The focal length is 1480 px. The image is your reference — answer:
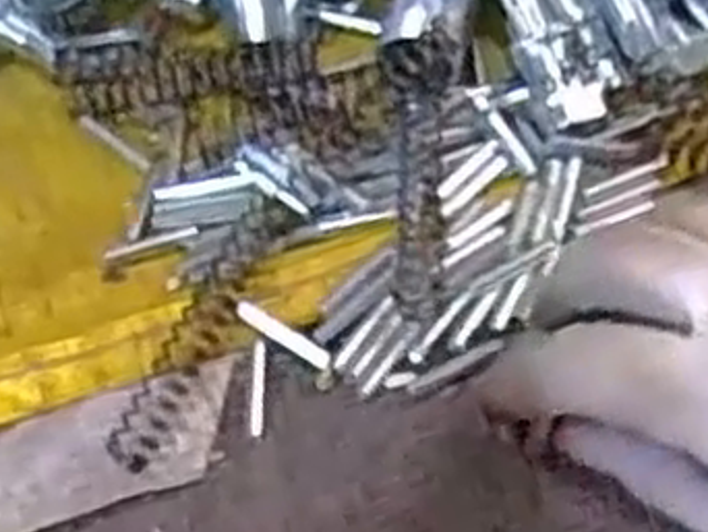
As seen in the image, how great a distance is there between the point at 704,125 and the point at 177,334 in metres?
0.16

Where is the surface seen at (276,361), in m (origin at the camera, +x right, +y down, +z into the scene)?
(-0.020, 0.025, 0.385)

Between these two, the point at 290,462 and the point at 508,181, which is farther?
the point at 508,181

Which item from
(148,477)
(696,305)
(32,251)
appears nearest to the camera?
(696,305)

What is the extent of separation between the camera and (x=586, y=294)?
0.35 meters

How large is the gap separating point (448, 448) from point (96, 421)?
3.49 inches

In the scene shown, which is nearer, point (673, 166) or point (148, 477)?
point (148, 477)

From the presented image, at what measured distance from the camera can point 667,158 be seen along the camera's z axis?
0.42 metres

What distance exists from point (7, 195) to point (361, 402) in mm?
119

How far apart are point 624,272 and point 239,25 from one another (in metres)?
0.15

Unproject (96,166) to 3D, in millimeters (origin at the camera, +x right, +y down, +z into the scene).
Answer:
(-74, -29, 420)

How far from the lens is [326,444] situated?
37.5 cm

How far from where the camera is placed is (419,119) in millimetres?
418

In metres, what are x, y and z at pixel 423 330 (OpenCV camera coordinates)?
(0.018, 0.017, 0.392)

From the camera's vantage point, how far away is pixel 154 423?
371mm

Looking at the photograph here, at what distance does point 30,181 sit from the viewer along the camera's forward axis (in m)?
0.42

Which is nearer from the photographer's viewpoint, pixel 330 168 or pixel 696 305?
pixel 696 305

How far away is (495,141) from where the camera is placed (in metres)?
0.42

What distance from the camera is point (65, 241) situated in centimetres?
40.3

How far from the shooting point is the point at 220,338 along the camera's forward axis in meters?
0.38

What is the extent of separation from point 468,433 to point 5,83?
0.580ft

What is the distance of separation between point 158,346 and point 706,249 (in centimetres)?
13.8

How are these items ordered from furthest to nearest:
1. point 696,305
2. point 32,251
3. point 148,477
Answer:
point 32,251
point 148,477
point 696,305
